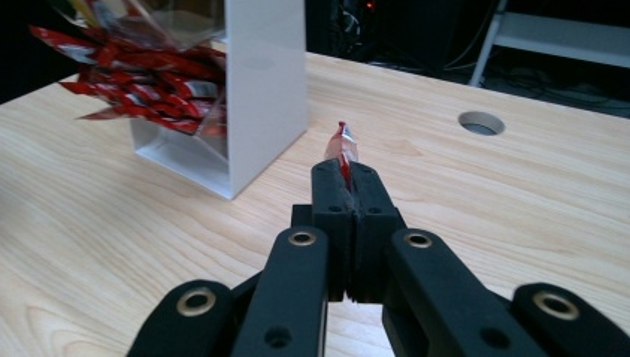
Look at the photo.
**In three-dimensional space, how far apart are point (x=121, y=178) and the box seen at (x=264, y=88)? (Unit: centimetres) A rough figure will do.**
Approximately 17 centimeters.

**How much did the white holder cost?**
I can't tell its price from the photo.

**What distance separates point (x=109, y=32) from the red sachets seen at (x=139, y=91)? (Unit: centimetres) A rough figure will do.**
Approximately 4 centimeters.

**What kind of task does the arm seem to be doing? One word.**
Picking

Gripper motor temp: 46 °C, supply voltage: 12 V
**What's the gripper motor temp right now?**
The gripper motor is at 46 °C.

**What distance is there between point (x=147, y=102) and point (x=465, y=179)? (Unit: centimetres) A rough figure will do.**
Approximately 27 centimeters.

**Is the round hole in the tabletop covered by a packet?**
No, the round hole is uncovered.

